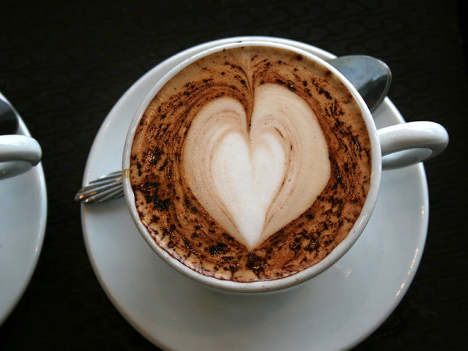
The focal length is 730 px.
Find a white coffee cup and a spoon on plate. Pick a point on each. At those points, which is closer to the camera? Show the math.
White coffee cup: pixel (382, 156), depth ~ 28.1 cm
Spoon on plate: pixel (349, 66), depth ~ 31.9 cm
Comparison: 28.1 < 31.9
Closer: white coffee cup
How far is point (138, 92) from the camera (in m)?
0.31
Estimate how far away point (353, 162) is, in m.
0.27
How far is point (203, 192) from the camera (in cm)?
26.9
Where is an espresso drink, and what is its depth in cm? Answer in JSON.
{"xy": [251, 163], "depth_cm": 27.2}
